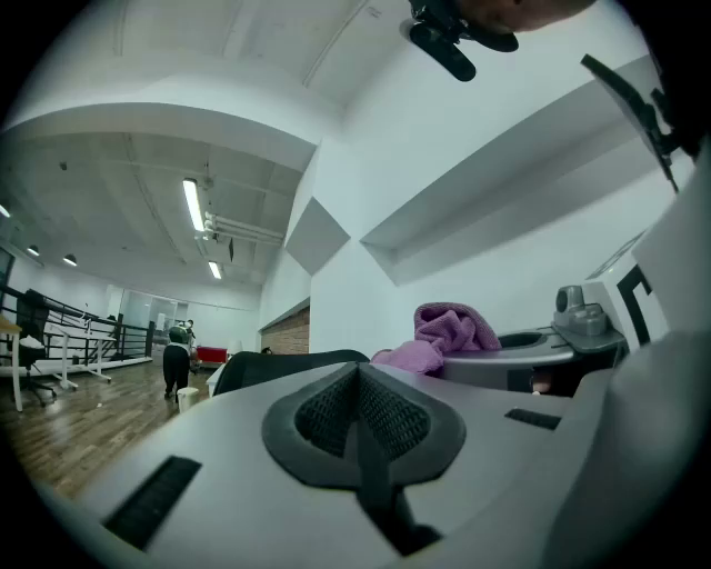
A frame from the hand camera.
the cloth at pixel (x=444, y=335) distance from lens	13 cm
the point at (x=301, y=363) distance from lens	39 cm
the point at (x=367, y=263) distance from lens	58 cm
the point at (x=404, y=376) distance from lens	9 cm
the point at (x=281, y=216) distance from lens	263 cm
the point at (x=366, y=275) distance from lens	56 cm
